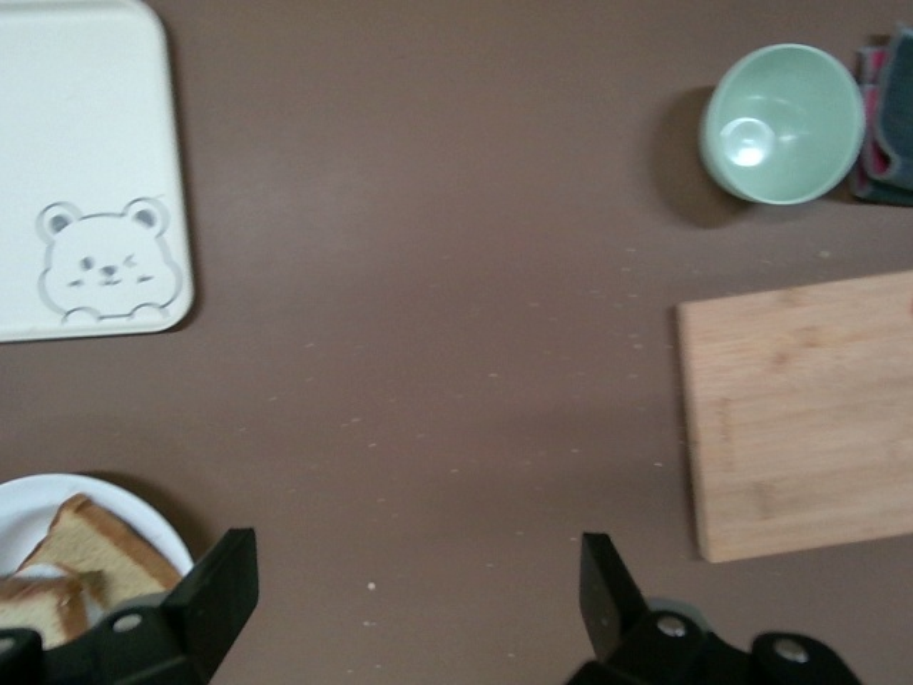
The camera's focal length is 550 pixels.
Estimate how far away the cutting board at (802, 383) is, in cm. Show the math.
Physical span ≈ 23.6 cm
Edges: (793, 288), (819, 545)
Span in the image = √((819 - 793)² + (545 - 288)²) = 258 px
Distance = focal length × physical span / span in the image = 550 × 23.6 / 258 = 50.3 cm
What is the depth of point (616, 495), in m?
0.504
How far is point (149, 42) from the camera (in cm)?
44.5
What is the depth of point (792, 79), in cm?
43.6
